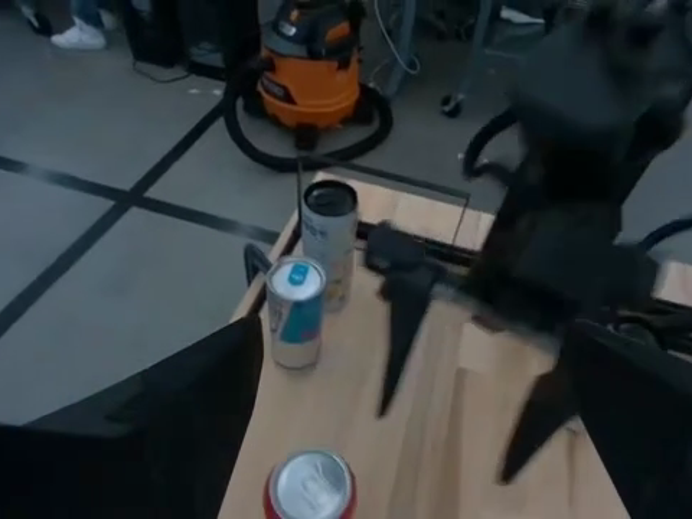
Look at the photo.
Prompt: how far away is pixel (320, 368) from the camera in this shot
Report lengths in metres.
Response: 0.51 m

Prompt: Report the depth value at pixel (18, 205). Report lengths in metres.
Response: 1.87 m

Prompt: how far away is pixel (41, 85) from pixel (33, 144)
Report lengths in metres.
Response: 0.55 m

